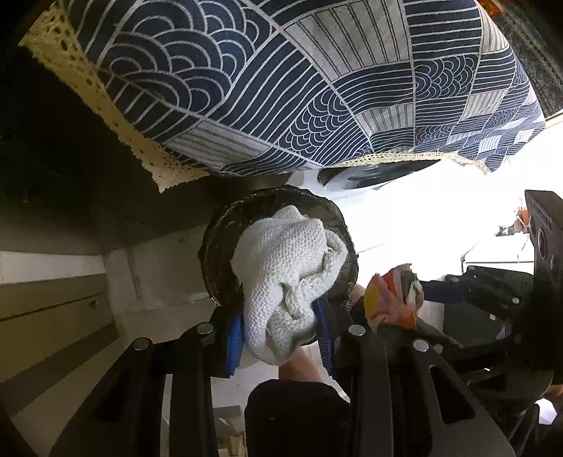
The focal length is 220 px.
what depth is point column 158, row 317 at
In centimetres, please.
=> It's 71.8cm away.
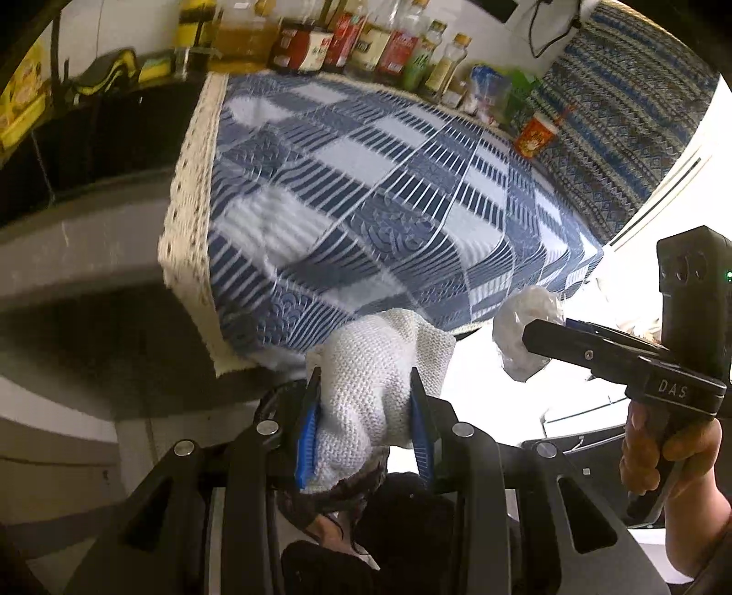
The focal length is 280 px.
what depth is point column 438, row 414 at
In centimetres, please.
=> It's 8.7cm away.
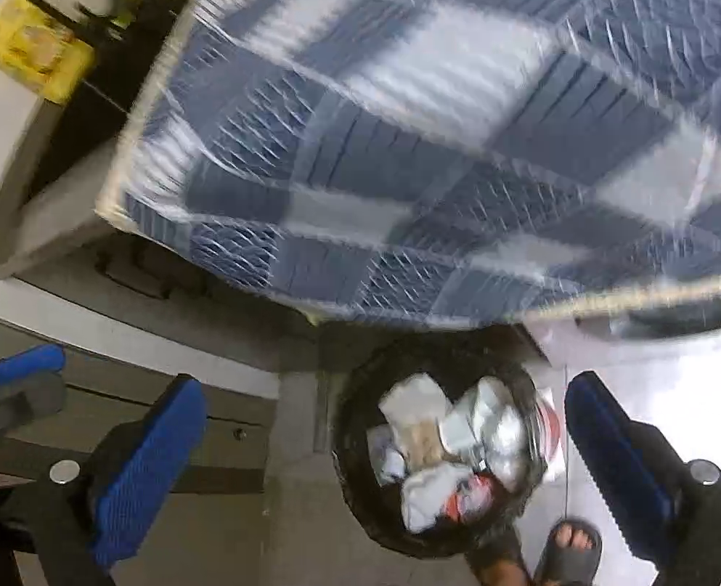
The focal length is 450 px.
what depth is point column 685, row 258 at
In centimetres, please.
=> It's 27.6cm away.
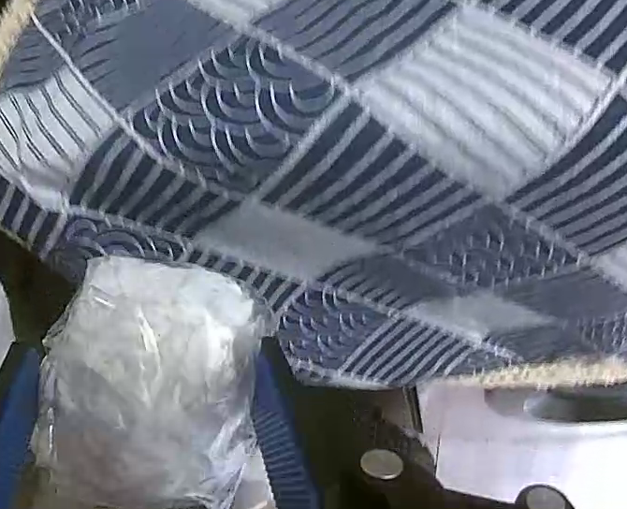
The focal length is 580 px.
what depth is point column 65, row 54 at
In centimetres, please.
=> It's 28.0cm away.
